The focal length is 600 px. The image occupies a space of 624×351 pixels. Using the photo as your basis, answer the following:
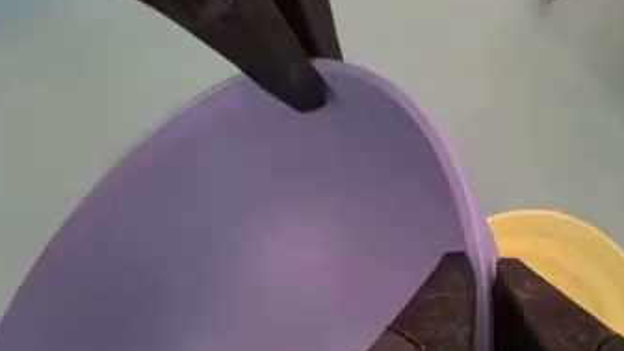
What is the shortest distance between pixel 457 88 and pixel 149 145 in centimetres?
27.9

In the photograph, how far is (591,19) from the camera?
1.381ft

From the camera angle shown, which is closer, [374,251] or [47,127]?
[374,251]

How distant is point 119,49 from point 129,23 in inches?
0.92

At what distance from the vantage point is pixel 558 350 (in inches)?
2.53

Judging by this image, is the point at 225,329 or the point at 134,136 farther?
the point at 134,136

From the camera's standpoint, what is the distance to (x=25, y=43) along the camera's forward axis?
1.543 feet

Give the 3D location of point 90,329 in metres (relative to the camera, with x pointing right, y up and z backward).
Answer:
(-0.057, -0.041, -0.173)

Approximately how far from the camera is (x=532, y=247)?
0.33 meters

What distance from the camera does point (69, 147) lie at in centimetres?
42.6

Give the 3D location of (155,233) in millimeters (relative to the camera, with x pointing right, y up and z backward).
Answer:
(-42, -16, -177)

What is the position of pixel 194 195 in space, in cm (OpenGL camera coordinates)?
(-3.1, -0.6, -17.5)

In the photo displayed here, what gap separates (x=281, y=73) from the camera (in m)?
0.14

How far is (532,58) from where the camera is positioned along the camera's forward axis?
0.41 meters

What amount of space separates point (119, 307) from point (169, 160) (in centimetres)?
4.2

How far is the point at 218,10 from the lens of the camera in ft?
0.46

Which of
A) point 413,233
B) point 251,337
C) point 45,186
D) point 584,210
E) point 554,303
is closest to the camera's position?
point 554,303

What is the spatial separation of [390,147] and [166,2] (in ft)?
0.20

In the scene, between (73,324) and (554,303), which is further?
(73,324)

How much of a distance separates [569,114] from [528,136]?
0.114 feet

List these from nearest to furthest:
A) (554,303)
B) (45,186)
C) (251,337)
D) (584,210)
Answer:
(554,303)
(251,337)
(584,210)
(45,186)

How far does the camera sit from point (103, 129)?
0.43 metres

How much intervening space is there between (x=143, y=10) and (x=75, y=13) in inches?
1.94
